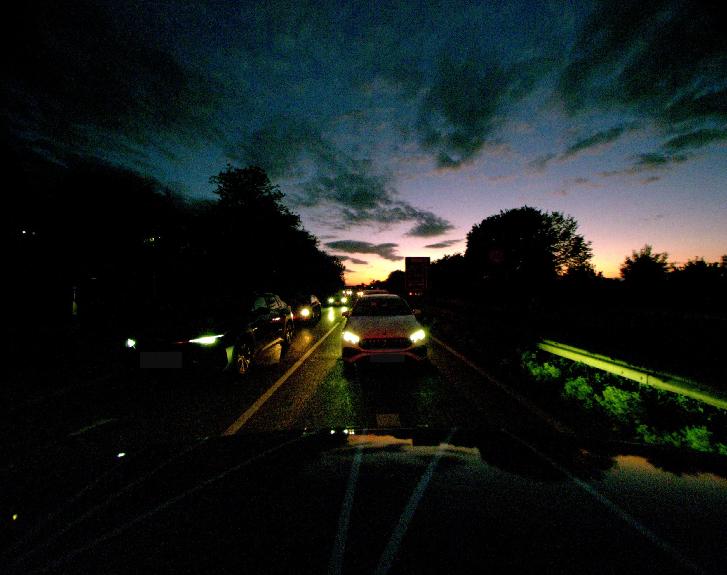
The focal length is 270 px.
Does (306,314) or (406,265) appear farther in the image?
(406,265)

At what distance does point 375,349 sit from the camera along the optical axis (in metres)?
4.84

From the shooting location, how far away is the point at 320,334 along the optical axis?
1043 centimetres

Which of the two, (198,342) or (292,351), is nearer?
(198,342)

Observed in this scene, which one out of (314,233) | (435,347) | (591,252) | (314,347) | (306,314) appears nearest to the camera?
(435,347)

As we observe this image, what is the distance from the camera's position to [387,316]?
7324mm

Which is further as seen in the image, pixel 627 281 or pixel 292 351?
pixel 627 281

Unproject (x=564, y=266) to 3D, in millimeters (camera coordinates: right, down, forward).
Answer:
(21887, -2303, 28838)

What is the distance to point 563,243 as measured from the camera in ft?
99.6

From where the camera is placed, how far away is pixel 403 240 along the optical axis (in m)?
26.0

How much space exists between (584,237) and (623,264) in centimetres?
477

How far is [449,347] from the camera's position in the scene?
7.47m

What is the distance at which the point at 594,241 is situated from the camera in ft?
90.8

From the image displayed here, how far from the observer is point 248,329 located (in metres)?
5.35

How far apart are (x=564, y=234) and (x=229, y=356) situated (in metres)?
32.6

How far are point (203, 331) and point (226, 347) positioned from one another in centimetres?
70

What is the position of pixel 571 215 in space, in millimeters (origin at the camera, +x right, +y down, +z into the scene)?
(22506, -7776, 28777)

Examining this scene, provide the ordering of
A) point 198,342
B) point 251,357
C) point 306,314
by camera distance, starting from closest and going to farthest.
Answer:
point 198,342
point 251,357
point 306,314

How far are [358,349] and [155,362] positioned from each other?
321 cm

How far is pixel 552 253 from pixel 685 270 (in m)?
43.3

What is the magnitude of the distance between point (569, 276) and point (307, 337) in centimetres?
3075

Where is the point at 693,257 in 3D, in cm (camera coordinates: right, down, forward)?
(6137, -555, 4909)

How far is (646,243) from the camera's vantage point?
2893 centimetres
